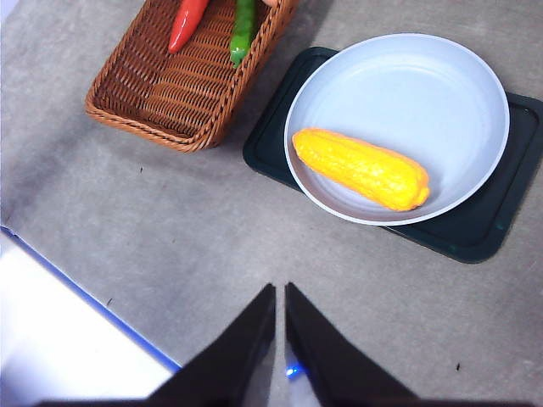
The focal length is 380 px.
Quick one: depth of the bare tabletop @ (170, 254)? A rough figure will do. 41 centimetres
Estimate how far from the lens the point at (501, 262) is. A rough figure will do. 31 centimetres
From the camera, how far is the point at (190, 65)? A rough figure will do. 49 centimetres
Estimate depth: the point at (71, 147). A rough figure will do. 52 centimetres
